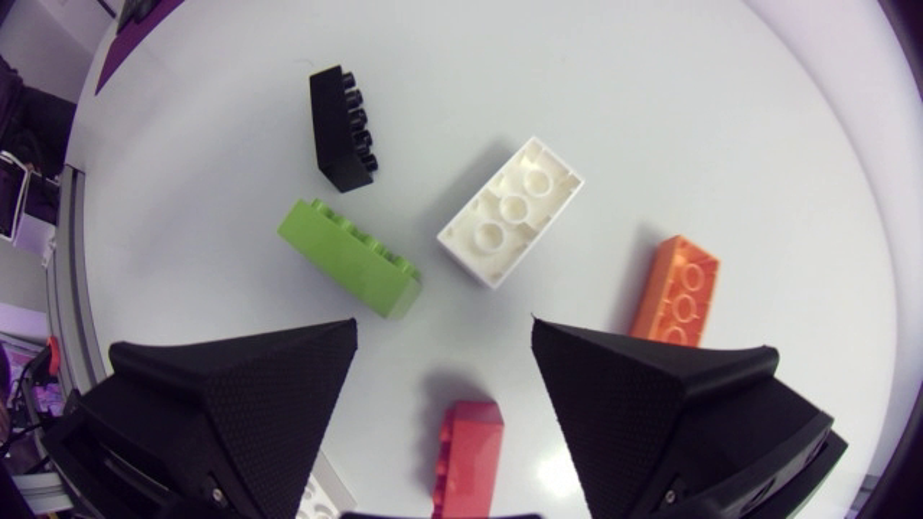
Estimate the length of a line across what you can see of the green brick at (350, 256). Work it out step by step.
Real size ≈ 2.1 cm
Opposite edges: (335, 279), (366, 235)
Size in the image = √((366 - 335)² + (279 - 235)²) = 54 px
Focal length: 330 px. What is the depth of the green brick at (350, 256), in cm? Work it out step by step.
Distance = focal length · real size / size in the image = 330 · 2.1 / 54 = 12.8 cm
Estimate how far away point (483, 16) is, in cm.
19.5
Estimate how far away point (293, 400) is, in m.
0.068
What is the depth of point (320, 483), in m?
0.129
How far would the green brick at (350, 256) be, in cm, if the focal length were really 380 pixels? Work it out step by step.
Distance = focal length · real size / size in the image = 380 · 2.1 / 54 = 14.8 cm
